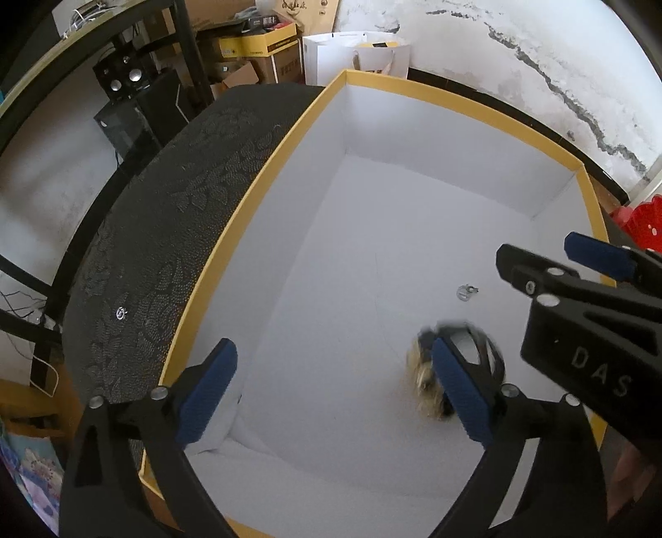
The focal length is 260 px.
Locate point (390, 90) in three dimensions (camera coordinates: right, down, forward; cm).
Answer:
(4.9, -15.0, 17.0)

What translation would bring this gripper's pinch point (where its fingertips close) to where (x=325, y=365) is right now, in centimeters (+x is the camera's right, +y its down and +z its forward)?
(-0.4, 3.7, 5.1)

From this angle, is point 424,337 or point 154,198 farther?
point 154,198

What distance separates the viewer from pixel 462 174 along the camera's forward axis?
0.224 metres

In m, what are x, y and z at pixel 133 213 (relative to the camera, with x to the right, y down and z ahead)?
(-0.256, -0.071, 0.247)

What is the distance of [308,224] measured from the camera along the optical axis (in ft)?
0.707

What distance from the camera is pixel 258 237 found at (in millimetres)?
136

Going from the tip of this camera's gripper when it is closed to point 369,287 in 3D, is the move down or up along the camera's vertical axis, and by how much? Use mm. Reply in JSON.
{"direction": "up", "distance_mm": 20}

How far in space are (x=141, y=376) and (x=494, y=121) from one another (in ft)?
1.282

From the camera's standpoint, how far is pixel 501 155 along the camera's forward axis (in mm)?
179

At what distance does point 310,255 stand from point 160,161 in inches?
10.92

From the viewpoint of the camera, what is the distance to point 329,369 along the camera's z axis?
18.0 cm

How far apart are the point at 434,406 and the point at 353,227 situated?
0.166 metres

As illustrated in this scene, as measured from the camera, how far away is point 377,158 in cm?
25.0

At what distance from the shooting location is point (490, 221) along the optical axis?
0.227m

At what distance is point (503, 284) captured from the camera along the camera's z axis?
0.202 m

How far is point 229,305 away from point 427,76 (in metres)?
1.540

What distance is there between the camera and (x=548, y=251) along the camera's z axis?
0.614 ft

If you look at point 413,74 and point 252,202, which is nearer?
point 252,202

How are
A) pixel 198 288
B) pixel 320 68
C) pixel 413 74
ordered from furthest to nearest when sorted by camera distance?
pixel 413 74 → pixel 320 68 → pixel 198 288

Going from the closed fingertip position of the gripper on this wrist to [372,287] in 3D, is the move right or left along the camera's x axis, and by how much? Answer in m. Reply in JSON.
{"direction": "right", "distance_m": 0.034}

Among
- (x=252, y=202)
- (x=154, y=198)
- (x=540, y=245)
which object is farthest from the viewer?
(x=154, y=198)

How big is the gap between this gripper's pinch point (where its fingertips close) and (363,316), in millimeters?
69

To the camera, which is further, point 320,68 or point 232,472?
point 320,68

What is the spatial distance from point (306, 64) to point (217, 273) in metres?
1.171

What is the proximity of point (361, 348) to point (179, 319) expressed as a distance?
6.40 inches

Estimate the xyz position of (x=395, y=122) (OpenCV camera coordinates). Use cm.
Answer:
(5.9, -13.5, 20.1)
